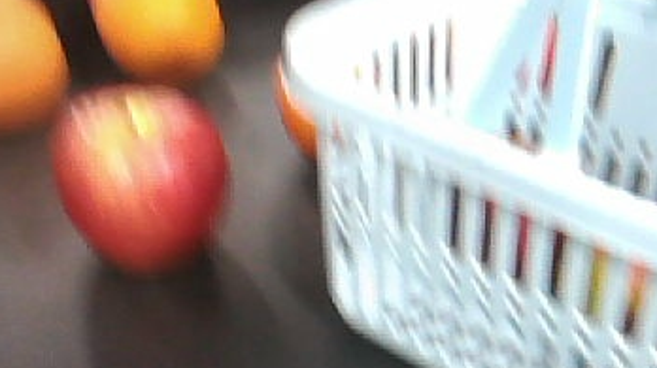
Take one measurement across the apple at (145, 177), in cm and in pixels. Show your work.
Physical size ≈ 9.1 cm
Opposite edges: (62, 198), (227, 157)
Size in the image = sqrt((227 - 62)^2 + (198 - 157)^2) = 170 px
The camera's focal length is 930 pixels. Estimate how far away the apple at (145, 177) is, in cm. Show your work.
Distance from the camera = focal length * physical size / size in the image = 930 * 9.1 / 170 = 49.8 cm
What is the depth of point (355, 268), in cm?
45.0
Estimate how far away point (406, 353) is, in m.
0.455
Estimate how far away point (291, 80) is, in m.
0.411
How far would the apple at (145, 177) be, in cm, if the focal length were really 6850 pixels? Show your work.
Distance from the camera = focal length * physical size / size in the image = 6850 * 9.1 / 170 = 366.7 cm
